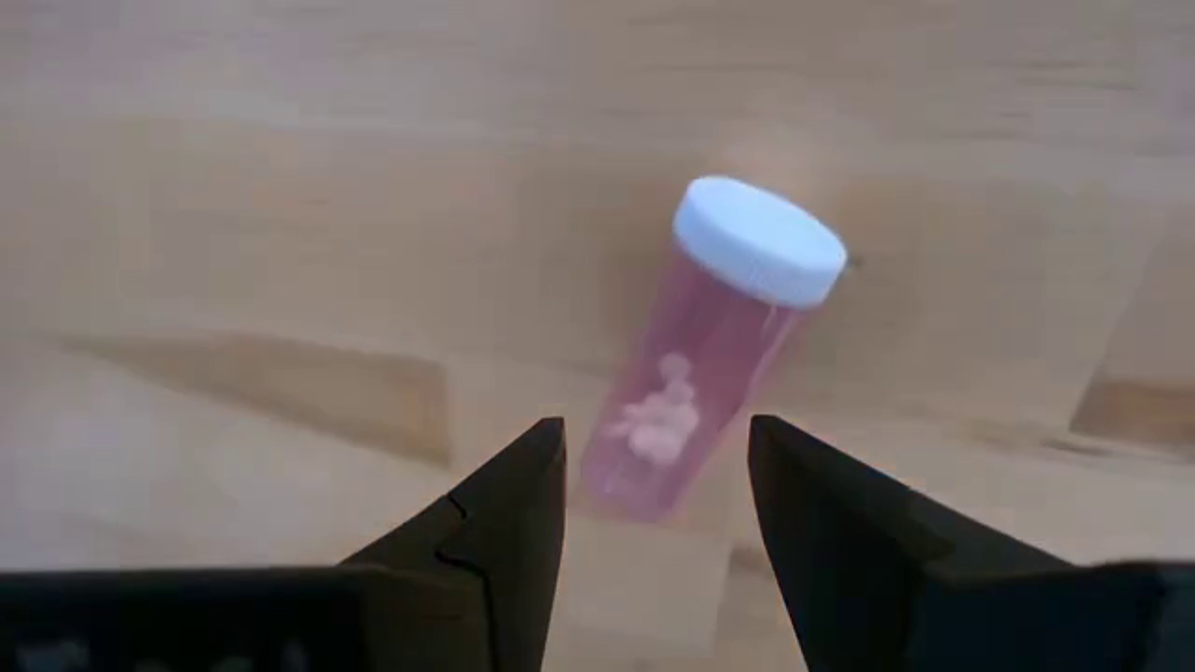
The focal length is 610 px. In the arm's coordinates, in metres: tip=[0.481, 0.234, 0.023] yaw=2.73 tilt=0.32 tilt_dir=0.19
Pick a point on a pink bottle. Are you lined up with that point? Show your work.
Pink bottle: pixel (701, 355)
Spot straight below the gripper: (681, 393)
Offset right in the picture ≈ 0.003 m
Offset up in the picture ≈ 0.010 m
Picture right, in the arm's axes = (cos(yaw), sin(yaw)) = (cos(2.73), sin(2.73)) = (-0.916, 0.400)
Picture up, in the arm's axes = (-sin(yaw), cos(yaw)) = (-0.400, -0.916)
Move = offset right × picture right + offset up × picture up = 0.003 × (-0.916, 0.400) + 0.010 × (-0.400, -0.916) = (-0.007, -0.008) m
Goal = tip + move = (0.481, 0.234) + (-0.007, -0.008) = (0.474, 0.226) m
Distance to move = √((-0.007)² + (-0.008)²) = 0.011 m
Lined up (within 0.02 m)? 0.011 < 0.02, so yes
